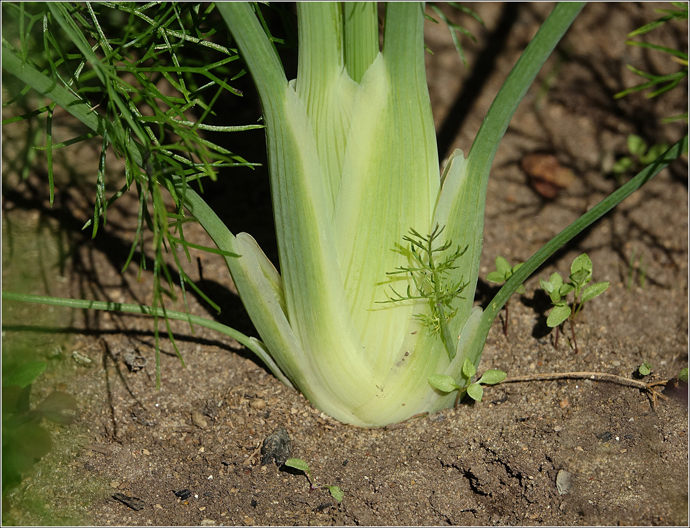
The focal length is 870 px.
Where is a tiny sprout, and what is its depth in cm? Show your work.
Location: (566, 288)
Endpoints: (554, 345), (586, 254)
Apparent span = sqrt((586 - 554)^2 + (345 - 254)^2) = 96 px
Actual span: about 3.9 cm
Depth = focal length * actual span / apparent span = 870 * 3.9 / 96 = 35.3 cm
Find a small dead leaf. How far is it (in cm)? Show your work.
Location: (547, 175)
Endpoints: (522, 159), (566, 187)
Apparent span = sqrt((566 - 522)^2 + (187 - 159)^2) = 52 px
Actual span: about 2.8 cm
Depth = focal length * actual span / apparent span = 870 * 2.8 / 52 = 46.8 cm
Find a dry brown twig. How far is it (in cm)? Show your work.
Location: (596, 377)
Endpoints: (501, 381), (668, 381)
Apparent span = 668 - 501 = 167 px
Actual span: about 6.5 cm
Depth = focal length * actual span / apparent span = 870 * 6.5 / 167 = 33.9 cm
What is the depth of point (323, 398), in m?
0.339
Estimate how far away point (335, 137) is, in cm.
30.7
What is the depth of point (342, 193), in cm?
31.1
